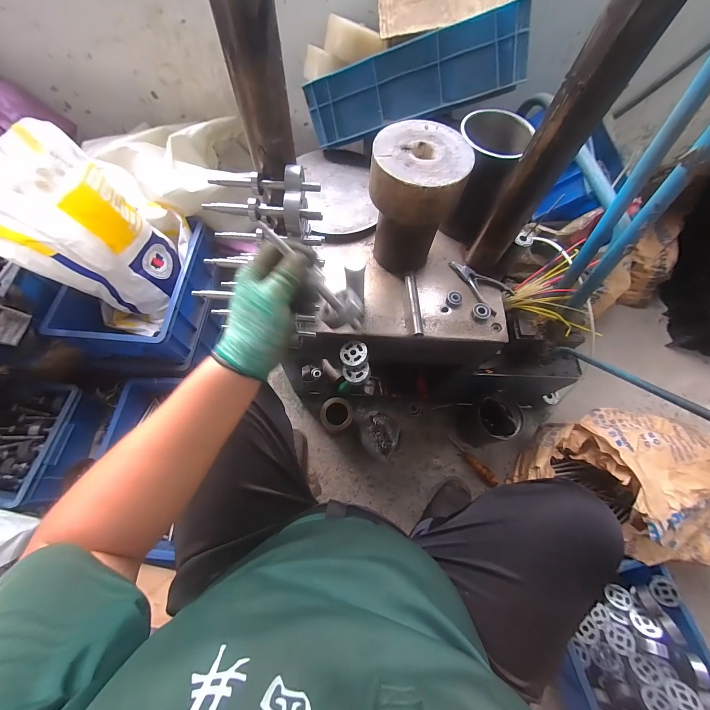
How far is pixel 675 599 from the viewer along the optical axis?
65.3 cm

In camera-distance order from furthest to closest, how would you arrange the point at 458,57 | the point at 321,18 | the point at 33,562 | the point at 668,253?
1. the point at 668,253
2. the point at 321,18
3. the point at 458,57
4. the point at 33,562

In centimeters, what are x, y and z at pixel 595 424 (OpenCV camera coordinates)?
(63.7, 18.3, 79.6)

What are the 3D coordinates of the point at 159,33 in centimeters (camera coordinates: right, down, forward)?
(-49.7, -81.7, 76.4)

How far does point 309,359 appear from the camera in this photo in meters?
0.964

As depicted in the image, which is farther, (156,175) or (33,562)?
(156,175)

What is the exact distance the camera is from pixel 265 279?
30.2 centimetres

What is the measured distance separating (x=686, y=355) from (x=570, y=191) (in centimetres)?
97.7

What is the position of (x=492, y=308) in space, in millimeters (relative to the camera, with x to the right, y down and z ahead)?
(270, -91, 592)

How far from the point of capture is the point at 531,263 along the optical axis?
0.734 metres

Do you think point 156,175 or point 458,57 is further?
point 156,175

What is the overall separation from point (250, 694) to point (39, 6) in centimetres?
130.2

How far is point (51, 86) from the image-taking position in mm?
833

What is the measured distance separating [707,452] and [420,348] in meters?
0.757

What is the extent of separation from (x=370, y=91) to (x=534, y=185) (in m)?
0.397

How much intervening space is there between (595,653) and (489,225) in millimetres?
921

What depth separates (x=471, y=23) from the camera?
0.534 meters

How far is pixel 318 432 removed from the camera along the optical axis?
3.017 feet

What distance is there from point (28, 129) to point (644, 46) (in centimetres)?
92.5

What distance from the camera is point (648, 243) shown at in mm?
1050

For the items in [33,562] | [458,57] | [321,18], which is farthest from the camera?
[321,18]

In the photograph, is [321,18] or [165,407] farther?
[321,18]

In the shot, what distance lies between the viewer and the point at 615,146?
0.921 m
